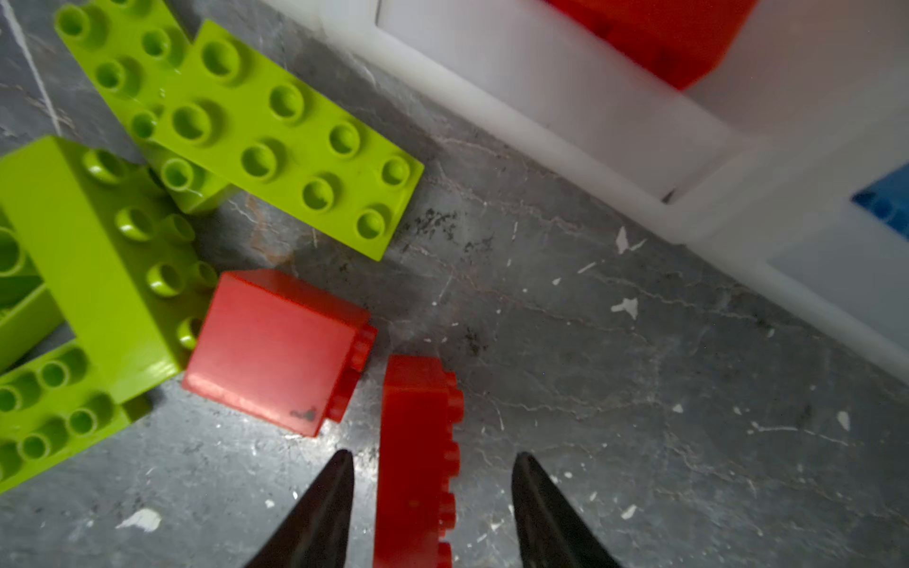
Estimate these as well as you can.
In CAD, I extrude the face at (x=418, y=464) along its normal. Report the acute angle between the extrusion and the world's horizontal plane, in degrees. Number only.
86

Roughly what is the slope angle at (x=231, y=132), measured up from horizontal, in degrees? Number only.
14

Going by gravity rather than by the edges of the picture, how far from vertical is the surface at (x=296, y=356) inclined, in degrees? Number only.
88

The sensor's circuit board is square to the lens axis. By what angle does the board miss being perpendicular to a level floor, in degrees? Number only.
81

